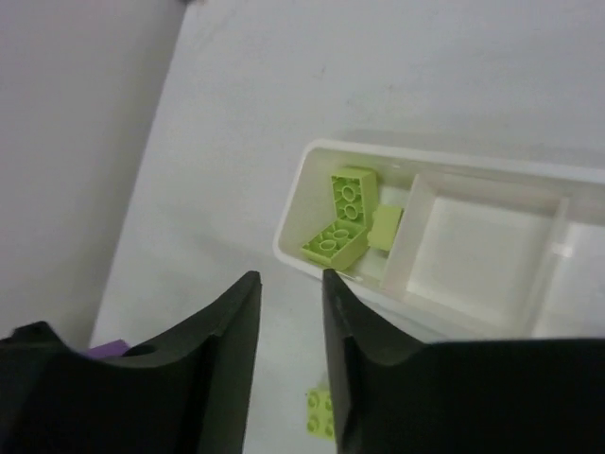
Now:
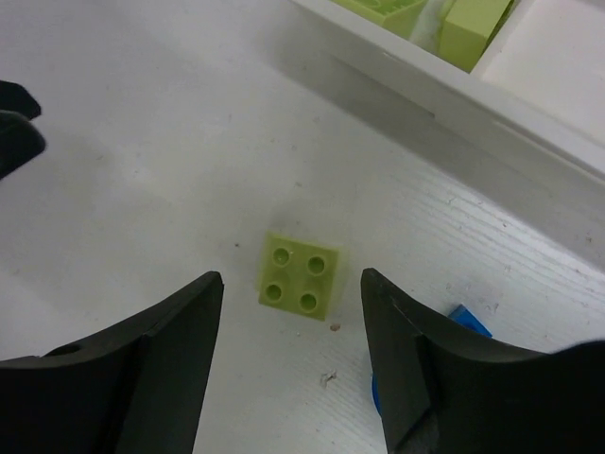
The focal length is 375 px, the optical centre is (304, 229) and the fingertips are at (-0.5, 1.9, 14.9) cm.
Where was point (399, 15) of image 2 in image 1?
[341, 252]
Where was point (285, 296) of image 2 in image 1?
[317, 428]
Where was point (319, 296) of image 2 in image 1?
[335, 426]
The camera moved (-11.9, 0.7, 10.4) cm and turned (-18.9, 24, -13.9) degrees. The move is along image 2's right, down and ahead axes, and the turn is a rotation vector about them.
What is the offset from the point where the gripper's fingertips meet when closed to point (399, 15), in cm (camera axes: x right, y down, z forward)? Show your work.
Match in image 1: (341, 252)
Lens distortion: small
Without the rotation = (341, 252) rotated by (18.9, -24, 13.9) degrees = (187, 112)
Disparity in x = 187 - 399 = -212 px
Pixels from centre = 187 - 304 = -117 px
Depth = (focal length * move right - pixels from centre * move ahead) / disparity = (375 * (-11.9) - (-117) * 10.4) / (-212) = (-4462.5 - (-1216.8)) / (-212) = -3245.7 / (-212) = 15.3 cm
Right of the camera = (x - centre x) * depth / focal length = (399 - 304) * 15.3 / 375 = 3.9 cm
Down from the camera = (y - centre y) * depth / focal length = (15 - 229) * 15.3 / 375 = -8.7 cm
From the fingertips = (right, down, depth) - fingertips = (3.9, -8.7, 15.3) - (-0.5, 1.9, 14.9) = (4.4, -10.6, 0.4) cm
Would the fingertips close on that exact spot? no
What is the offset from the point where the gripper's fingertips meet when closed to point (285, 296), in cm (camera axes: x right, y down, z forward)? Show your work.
Match in image 1: (317, 428)
Lens distortion: small
Without the rotation = (317, 428) rotated by (18.9, -24, 13.9) degrees = (126, 278)
Disparity in x = 126 - 285 = -159 px
Pixels from centre = 126 - 304 = -178 px
Depth = (focal length * move right - pixels from centre * move ahead) / disparity = (375 * (-11.9) - (-178) * 10.4) / (-159) = (-4462.5 - (-1851.2)) / (-159) = -2611.3 / (-159) = 16.4 cm
Right of the camera = (x - centre x) * depth / focal length = (285 - 304) * 16.4 / 375 = -0.8 cm
Down from the camera = (y - centre y) * depth / focal length = (296 - 229) * 16.4 / 375 = 2.9 cm
From the fingertips = (right, down, depth) - fingertips = (-0.8, 2.9, 16.4) - (-0.5, 1.9, 14.9) = (-0.3, 1.0, 1.5) cm
Would the fingertips close on that exact spot? maybe
